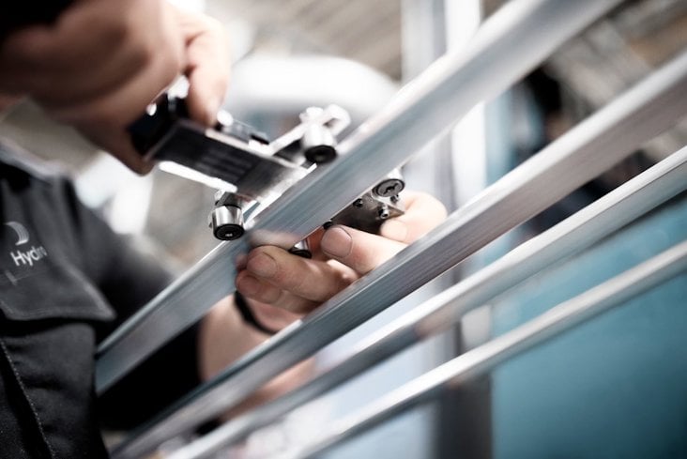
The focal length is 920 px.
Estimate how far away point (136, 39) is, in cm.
43.2
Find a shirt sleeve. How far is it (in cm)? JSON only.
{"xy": [127, 299], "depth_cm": 86.0}
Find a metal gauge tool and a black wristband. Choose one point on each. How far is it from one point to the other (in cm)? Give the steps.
Metal gauge tool: pixel (255, 162), depth ≈ 47.8 cm
Black wristband: pixel (250, 314), depth ≈ 69.6 cm
Difference in the image plane ≈ 10.2 cm
Depth difference = 69.6 - 47.8 = 21.8 cm
Distance = sqrt(difference in the image plane^2 + depth difference^2) = sqrt(10.2^2 + 21.8^2) = 24.1 cm
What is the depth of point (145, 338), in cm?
62.2
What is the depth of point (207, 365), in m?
0.810
